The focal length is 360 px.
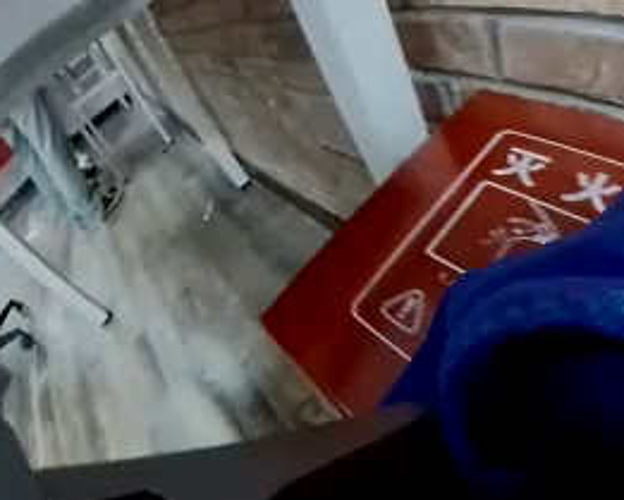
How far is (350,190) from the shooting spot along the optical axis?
29.34 inches

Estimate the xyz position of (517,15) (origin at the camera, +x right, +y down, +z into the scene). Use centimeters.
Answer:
(12.1, -15.9, 18.4)

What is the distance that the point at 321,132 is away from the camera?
0.641 m

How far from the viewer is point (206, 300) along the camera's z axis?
3.934 feet

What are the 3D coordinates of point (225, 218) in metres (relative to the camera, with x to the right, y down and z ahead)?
(-0.310, -0.108, 1.412)

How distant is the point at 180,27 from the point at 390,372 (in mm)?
1071

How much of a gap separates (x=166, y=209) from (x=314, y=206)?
0.925 meters

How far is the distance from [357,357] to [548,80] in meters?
0.221

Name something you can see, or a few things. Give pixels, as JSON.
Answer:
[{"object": "blue cloth", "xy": [613, 328]}]

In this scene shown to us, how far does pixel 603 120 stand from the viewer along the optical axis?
135 mm

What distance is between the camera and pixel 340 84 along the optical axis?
29.3cm

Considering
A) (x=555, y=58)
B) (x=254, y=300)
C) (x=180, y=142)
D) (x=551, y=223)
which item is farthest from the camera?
(x=180, y=142)

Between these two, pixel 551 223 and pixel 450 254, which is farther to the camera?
pixel 450 254

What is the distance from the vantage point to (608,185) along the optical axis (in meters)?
0.118

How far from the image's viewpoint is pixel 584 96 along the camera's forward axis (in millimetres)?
181

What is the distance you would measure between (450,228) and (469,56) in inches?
7.06

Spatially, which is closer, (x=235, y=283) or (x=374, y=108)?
(x=374, y=108)

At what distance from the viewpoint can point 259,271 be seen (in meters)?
1.141
